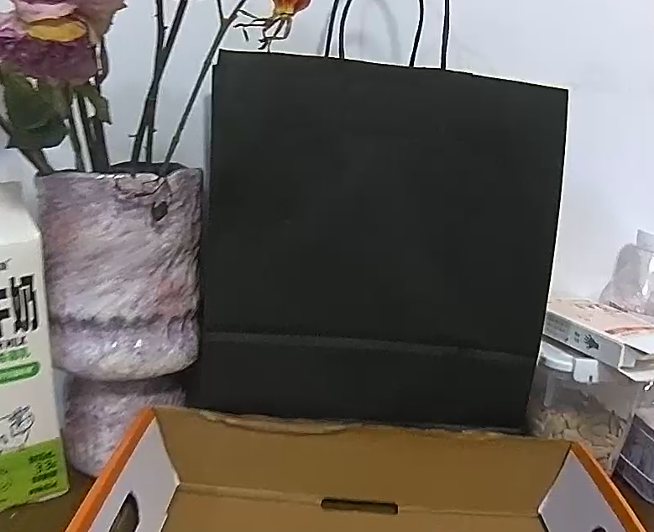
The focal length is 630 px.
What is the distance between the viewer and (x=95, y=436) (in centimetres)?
43.8

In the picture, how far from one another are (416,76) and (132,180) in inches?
8.07

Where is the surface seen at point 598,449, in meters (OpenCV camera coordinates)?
(0.239, 0.144, 0.490)

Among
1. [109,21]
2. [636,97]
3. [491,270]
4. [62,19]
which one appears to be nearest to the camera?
[62,19]

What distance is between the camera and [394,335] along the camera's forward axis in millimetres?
450

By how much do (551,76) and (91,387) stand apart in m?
0.480

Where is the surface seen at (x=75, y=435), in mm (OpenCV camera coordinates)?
(-193, 128, 444)

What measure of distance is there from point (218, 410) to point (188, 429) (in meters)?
0.026

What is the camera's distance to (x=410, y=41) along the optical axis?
0.521m

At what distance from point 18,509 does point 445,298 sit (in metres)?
0.349

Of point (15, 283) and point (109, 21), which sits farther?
point (15, 283)

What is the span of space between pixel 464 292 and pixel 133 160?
0.246 m

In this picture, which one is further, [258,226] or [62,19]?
[258,226]

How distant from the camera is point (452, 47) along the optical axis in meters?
0.526

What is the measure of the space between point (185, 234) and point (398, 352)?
173 millimetres

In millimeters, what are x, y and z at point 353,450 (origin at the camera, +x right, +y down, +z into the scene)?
(21, 131, 438)

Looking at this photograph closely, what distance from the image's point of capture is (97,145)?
0.388m

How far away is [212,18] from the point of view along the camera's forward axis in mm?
497

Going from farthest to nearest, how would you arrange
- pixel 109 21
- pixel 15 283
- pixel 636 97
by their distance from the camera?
pixel 636 97 → pixel 15 283 → pixel 109 21

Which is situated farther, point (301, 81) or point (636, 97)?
point (636, 97)

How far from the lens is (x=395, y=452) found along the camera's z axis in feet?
1.436

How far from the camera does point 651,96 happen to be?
551 mm

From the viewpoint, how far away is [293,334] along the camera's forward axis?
44.3 centimetres
